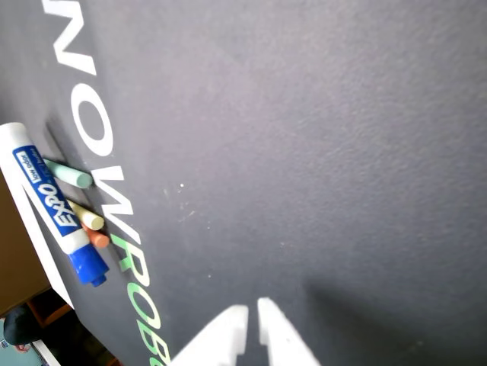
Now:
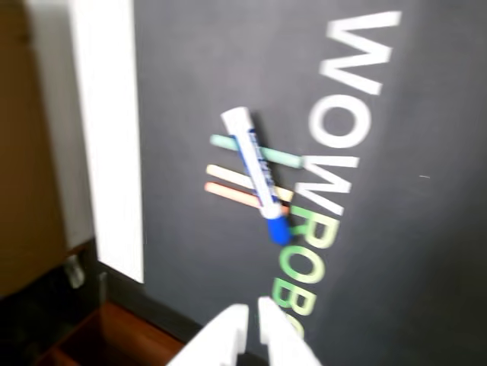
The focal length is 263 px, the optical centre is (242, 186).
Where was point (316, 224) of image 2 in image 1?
[132, 256]
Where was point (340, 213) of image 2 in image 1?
[139, 241]
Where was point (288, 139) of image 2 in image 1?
[75, 151]
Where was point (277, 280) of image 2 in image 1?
[138, 322]
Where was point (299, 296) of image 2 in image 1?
[158, 343]
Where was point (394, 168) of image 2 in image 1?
[152, 178]
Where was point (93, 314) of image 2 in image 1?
hidden
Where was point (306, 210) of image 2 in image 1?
[120, 238]
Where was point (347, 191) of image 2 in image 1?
[131, 211]
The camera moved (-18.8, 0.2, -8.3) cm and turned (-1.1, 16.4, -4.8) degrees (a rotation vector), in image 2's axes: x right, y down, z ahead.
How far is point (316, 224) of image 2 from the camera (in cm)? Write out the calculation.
Same point in image 1: (132, 256)
Lens distortion: small
Corrected for the turn = (132, 256) rotated by (1.1, -16.4, 4.8) degrees = (22, 249)
Disparity in x = 22 - 316 = -294 px
Pixels from centre = 22 - 242 = -220 px
Depth = (focal length * move right - pixels from centre * move ahead) / disparity = (263 * (-18.8) - (-220) * (-8.3)) / (-294) = (-4944.4 - 1826) / (-294) = -6770.4 / (-294) = 23.0 cm
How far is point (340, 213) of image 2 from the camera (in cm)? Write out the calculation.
Same point in image 1: (139, 241)
Lens distortion: small
Corrected for the turn = (139, 241) rotated by (1.1, -16.4, 4.8) degrees = (34, 231)
Disparity in x = 34 - 340 = -306 px
Pixels from centre = 34 - 242 = -208 px
Depth = (focal length * move right - pixels from centre * move ahead) / disparity = (263 * (-18.8) - (-208) * (-8.3)) / (-306) = (-4944.4 - 1726.4) / (-306) = -6670.8 / (-306) = 21.8 cm
